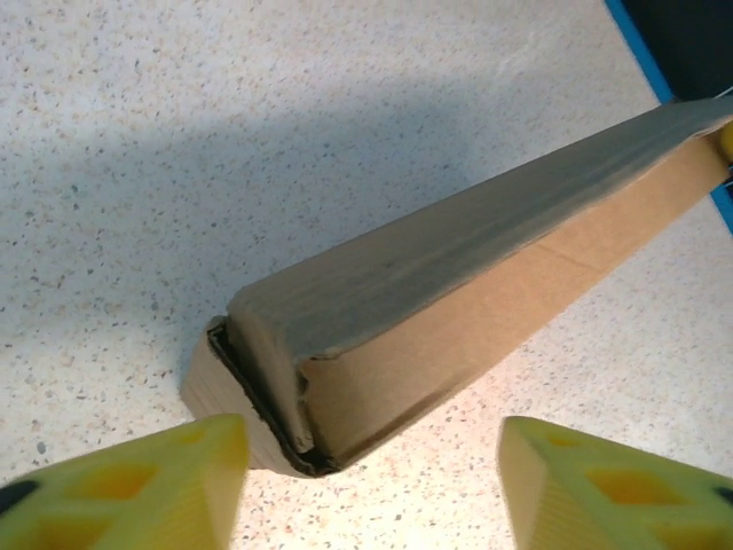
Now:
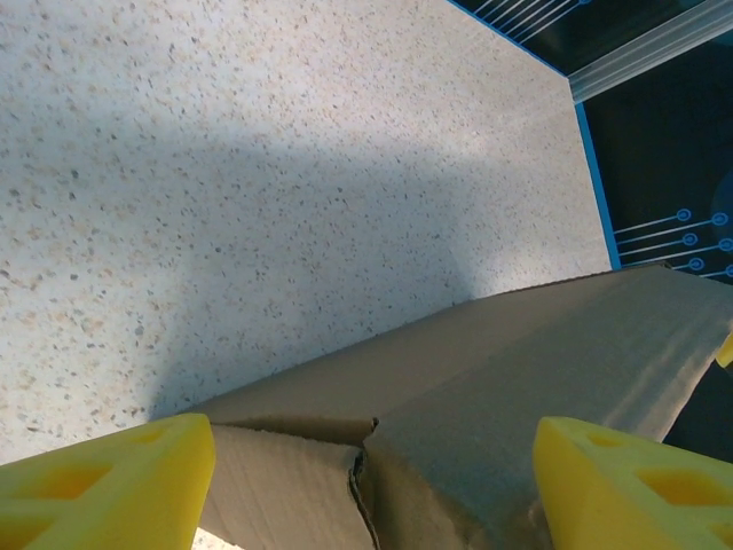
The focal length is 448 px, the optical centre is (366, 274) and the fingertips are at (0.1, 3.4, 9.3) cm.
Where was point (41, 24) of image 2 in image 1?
[24, 76]
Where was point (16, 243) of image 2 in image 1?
[38, 253]
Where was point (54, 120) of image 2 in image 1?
[49, 150]
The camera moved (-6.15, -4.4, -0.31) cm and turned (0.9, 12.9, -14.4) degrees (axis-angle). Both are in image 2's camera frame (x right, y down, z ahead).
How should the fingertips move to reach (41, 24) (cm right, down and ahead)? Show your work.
Same point in image 1: (24, 76)
Lens distortion: small
Corrected for the turn = (24, 76) rotated by (-0.9, -12.9, 14.4) degrees = (-86, -67)
Parallax in x = -86 - 41 = -127 px
Pixels from centre = -86 - 366 = -452 px
Depth = (focal length × move right - pixels from centre × move ahead) / parallax = (448 × (-6.15) - (-452) × (-0.31)) / (-127) = (-2755.2 - 140.12) / (-127) = -2895.32 / (-127) = 22.8 cm
Right of the camera ≈ -16.7 cm
Down from the camera ≈ -12.9 cm
From the fingertips = (right, down, depth) - fingertips = (-16.7, -12.9, 22.8) - (0.1, 3.4, 9.3) = (-16.8, -16.3, 13.5) cm
Between the fingers? no
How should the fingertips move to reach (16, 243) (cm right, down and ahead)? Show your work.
Same point in image 1: (38, 253)
Lens distortion: small
Corrected for the turn = (38, 253) rotated by (-0.9, -12.9, 14.4) degrees = (-129, 142)
Parallax in x = -129 - 16 = -145 px
Pixels from centre = -129 - 366 = -495 px
Depth = (focal length × move right - pixels from centre × move ahead) / parallax = (448 × (-6.15) - (-495) × (-0.31)) / (-145) = (-2755.2 - 153.45) / (-145) = -2908.65 / (-145) = 20.1 cm
Right of the camera ≈ -15.9 cm
Down from the camera ≈ -1.4 cm
From the fingertips = (right, down, depth) - fingertips = (-15.9, -1.4, 20.1) - (0.1, 3.4, 9.3) = (-16.0, -4.8, 10.8) cm
Between the fingers? no
